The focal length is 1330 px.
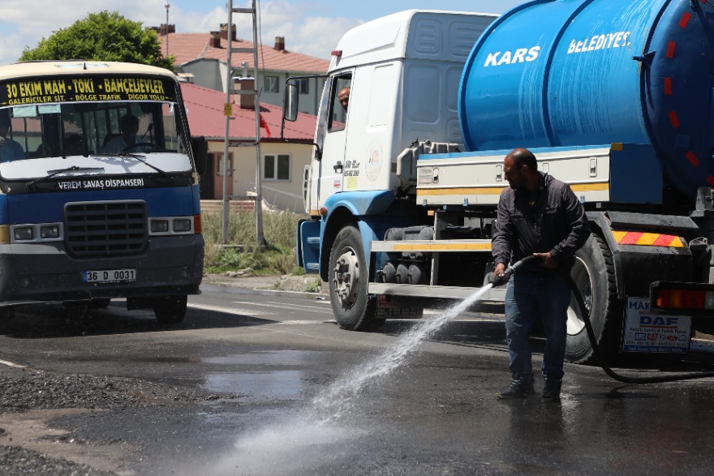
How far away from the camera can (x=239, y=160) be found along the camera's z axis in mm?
65669

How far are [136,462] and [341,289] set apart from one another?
8.24 m

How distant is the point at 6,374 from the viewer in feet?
36.0

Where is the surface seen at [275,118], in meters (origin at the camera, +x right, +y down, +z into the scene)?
(-3.97, -5.83, 65.43)

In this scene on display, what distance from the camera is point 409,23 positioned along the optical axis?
1446 cm

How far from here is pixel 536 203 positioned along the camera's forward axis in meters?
9.33

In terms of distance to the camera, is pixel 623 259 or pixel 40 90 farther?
pixel 40 90

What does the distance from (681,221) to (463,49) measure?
4505 mm

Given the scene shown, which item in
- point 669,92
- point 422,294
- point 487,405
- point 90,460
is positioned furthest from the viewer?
point 422,294

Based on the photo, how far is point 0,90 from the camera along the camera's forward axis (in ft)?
48.9

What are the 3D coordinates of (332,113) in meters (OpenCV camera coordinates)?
(-0.29, -1.49, 15.96)

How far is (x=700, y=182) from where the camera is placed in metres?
11.0

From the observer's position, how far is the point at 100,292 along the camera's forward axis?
1471cm

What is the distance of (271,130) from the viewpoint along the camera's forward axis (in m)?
58.2

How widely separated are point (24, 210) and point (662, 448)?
355 inches

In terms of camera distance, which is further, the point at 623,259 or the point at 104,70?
the point at 104,70

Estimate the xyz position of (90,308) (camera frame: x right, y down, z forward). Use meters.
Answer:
(-3.55, 0.95, 17.95)

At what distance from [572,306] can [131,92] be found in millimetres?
6341

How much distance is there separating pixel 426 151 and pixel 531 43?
2134 mm

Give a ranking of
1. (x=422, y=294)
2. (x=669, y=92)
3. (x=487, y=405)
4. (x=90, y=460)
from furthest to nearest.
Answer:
(x=422, y=294), (x=669, y=92), (x=487, y=405), (x=90, y=460)

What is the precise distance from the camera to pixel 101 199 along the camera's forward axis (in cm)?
1474

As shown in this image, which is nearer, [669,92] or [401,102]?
[669,92]

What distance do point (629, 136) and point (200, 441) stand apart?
204 inches
